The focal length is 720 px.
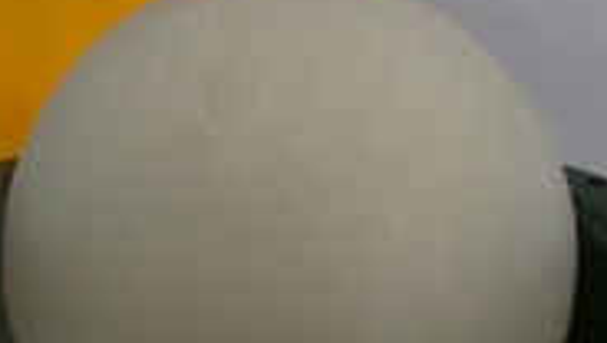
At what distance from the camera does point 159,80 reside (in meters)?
0.071

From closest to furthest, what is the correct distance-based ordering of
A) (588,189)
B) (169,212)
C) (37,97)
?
(169,212) < (588,189) < (37,97)

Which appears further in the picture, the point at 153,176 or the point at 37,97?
the point at 37,97

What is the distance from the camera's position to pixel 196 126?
69mm

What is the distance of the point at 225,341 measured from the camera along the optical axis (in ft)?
0.222

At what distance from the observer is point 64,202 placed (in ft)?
0.234

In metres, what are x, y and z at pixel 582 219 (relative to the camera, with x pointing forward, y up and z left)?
(0.086, -0.005, -0.031)

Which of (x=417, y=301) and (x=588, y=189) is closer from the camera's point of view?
(x=417, y=301)

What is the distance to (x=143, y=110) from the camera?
7.0 centimetres

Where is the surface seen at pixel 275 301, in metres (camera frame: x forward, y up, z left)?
(0.067, -0.012, 0.003)

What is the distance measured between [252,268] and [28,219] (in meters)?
0.026

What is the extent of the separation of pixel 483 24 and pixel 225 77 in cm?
10.7

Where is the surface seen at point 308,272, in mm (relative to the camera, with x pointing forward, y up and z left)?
(67, -9, 0)

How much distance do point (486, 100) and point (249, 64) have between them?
2.5cm

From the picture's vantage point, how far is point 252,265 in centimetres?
6.7

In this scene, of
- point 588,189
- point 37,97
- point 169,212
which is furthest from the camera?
point 37,97

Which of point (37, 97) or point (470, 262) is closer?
point (470, 262)

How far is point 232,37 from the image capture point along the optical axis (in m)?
0.072

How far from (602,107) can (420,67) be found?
0.104 meters

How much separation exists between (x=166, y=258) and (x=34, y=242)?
1.6 cm

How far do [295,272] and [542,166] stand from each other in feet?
0.100

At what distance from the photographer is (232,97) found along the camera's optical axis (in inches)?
2.74

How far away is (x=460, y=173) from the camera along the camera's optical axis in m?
0.072
